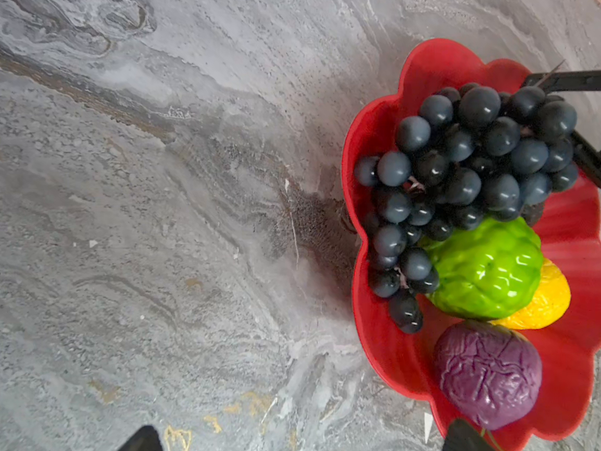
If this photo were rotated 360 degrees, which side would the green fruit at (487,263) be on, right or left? right
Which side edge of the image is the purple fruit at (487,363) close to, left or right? right
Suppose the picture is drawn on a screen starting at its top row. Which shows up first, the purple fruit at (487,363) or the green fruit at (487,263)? the green fruit
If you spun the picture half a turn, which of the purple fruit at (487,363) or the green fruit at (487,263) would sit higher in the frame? the purple fruit
